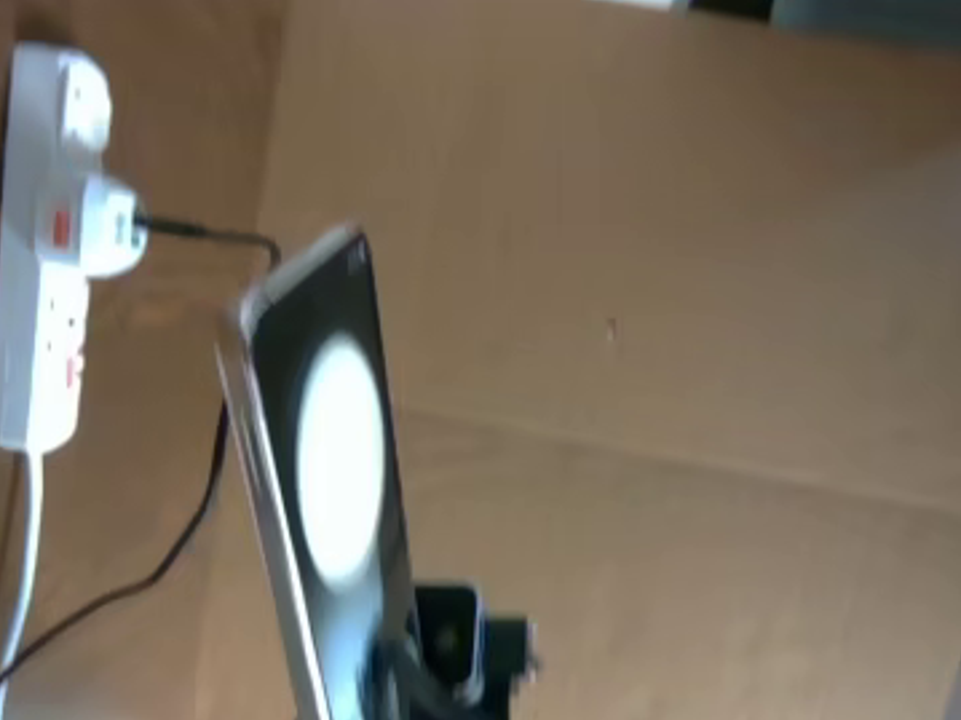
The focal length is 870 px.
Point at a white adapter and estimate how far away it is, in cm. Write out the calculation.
Position in the image: (73, 239)
Edges: (59, 444), (84, 54)
Apparent size = sqrt((84 - 59)**2 + (444 - 54)**2) = 391 px
Actual size ~ 20.8 cm
Depth = focal length * actual size / apparent size = 870 * 20.8 / 391 = 46.3 cm
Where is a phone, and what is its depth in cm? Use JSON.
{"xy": [301, 335], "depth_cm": 17.4}
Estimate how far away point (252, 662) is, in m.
0.920
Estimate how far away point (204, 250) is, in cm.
72.9
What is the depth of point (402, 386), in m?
0.859
